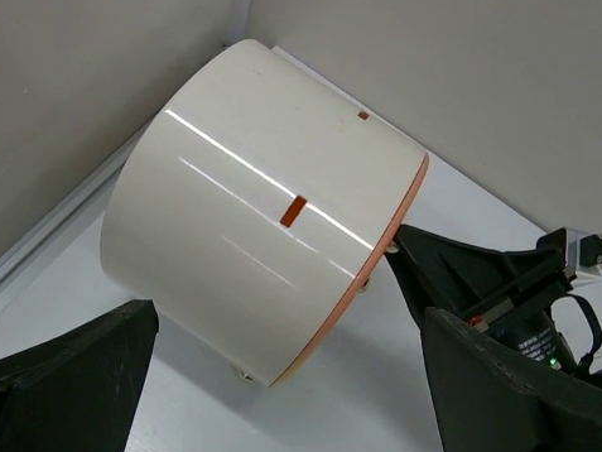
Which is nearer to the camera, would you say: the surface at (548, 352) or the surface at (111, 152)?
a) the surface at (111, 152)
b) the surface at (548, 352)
b)
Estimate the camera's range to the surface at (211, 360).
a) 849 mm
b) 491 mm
b)
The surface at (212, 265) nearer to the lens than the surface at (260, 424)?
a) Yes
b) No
a)
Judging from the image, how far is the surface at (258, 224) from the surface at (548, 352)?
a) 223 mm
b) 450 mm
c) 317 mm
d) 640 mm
a)
